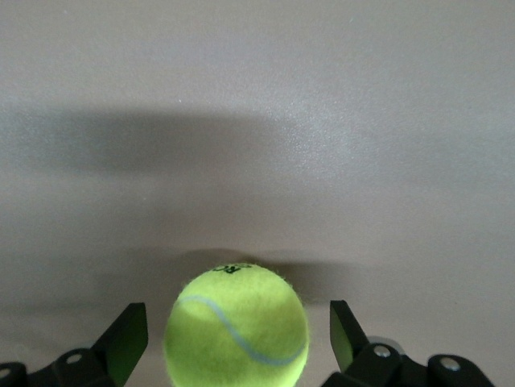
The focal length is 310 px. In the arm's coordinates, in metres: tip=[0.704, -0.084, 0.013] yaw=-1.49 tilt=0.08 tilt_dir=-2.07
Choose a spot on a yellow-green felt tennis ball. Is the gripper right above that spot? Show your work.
Yellow-green felt tennis ball: at (236, 323)
Where the gripper would land: (238, 308)
Offset right in the picture: about -0.001 m
Offset up in the picture: about 0.014 m (measured parallel to the ground, though from here the point appears below the landing spot)
Picture right, in the arm's axes = (cos(yaw), sin(yaw)) = (cos(-1.49), sin(-1.49)) = (0.081, -0.997)
Picture up, in the arm's axes = (-sin(yaw), cos(yaw)) = (0.997, 0.081)
Move = offset right * picture right + offset up * picture up = -0.001 * (0.081, -0.997) + 0.014 * (0.997, 0.081) = (0.014, 0.002) m
New position = tip + move = (0.704, -0.084) + (0.014, 0.002) = (0.718, -0.082) m
Length of the move = sqrt(0.014^2 + 0.002^2) = 0.014 m
Lined up (within 0.02 m)? 0.014 < 0.02, so yes
